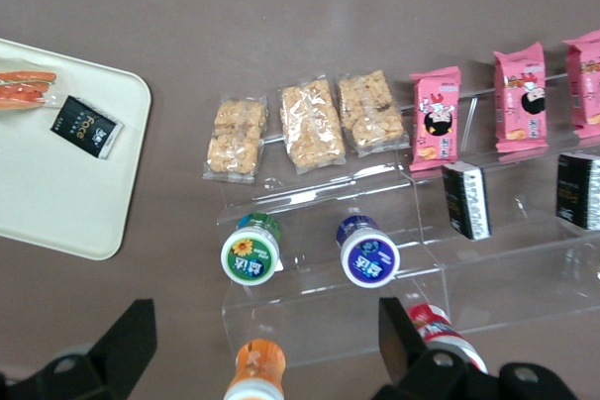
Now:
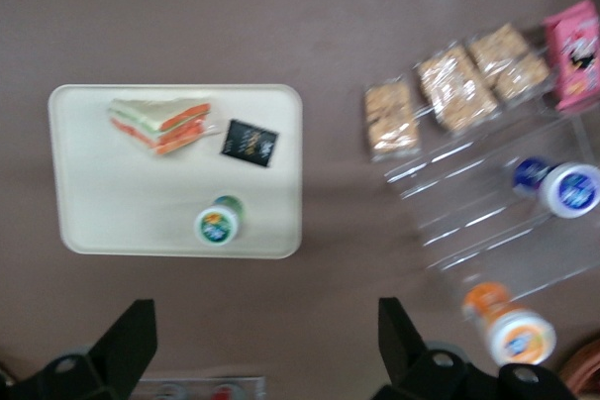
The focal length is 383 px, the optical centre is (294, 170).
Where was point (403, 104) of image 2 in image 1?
[251, 125]
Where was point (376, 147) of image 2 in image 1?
[208, 163]
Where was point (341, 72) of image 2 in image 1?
[202, 77]
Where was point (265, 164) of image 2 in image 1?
[96, 154]
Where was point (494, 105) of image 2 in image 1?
[343, 150]
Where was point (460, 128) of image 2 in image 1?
[304, 165]
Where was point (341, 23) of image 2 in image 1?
[213, 25]
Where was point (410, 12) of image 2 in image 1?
[287, 33]
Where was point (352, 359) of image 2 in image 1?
[151, 391]
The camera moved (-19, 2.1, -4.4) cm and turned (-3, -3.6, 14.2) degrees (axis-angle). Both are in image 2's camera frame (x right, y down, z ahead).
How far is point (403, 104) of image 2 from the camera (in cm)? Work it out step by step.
Same point in image 1: (251, 125)
Lens distortion: small
Corrected for the turn = (251, 125) rotated by (3, 3.6, -14.2) degrees = (263, 114)
Shift in x = 263 − 403 = -140 px
Pixels from centre = 263 − 294 = -31 px
Depth = (focal length × move right − pixels from centre × move ahead) ÷ shift = (383 × (-19) − (-31) × (-4.4)) ÷ (-140) = (-7277 − 136.4) ÷ (-140) = -7413.4 ÷ (-140) = 53.0 cm
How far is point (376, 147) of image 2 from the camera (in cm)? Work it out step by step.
Same point in image 1: (208, 163)
Lens distortion: small
Corrected for the turn = (208, 163) rotated by (3, 3.6, -14.2) degrees = (231, 161)
Shift in x = 231 − 376 = -145 px
Pixels from centre = 231 − 294 = -63 px
Depth = (focal length × move right − pixels from centre × move ahead) ÷ shift = (383 × (-19) − (-63) × (-4.4)) ÷ (-145) = (-7277 − 277.2) ÷ (-145) = -7554.2 ÷ (-145) = 52.1 cm
